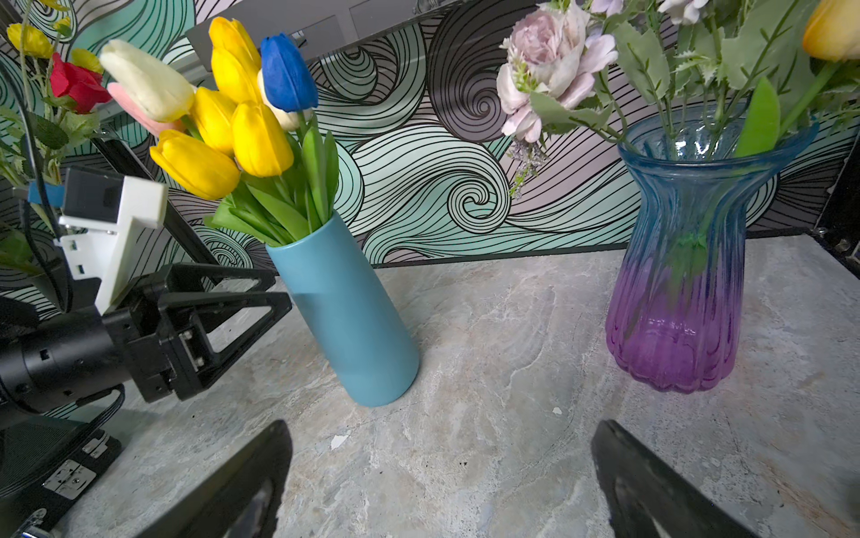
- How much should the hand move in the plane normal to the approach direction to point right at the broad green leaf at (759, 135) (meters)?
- It's 0.176 m right and 0.074 m up.
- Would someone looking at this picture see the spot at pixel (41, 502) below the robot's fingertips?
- Yes.
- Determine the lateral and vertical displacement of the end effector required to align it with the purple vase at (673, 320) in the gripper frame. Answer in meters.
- It's 0.201 m right and 0.067 m down.
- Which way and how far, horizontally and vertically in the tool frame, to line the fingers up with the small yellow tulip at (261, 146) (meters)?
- Go 0.120 m left and 0.065 m up.
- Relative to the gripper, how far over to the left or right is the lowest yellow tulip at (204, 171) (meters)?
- Looks like 0.153 m left.
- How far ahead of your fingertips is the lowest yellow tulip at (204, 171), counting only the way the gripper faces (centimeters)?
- About 13.6 cm along the axis.
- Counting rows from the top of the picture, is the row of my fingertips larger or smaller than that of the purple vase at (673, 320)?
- The row number is larger for the fingertips.
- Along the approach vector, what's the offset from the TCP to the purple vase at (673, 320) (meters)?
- About 0.152 m, forward only.
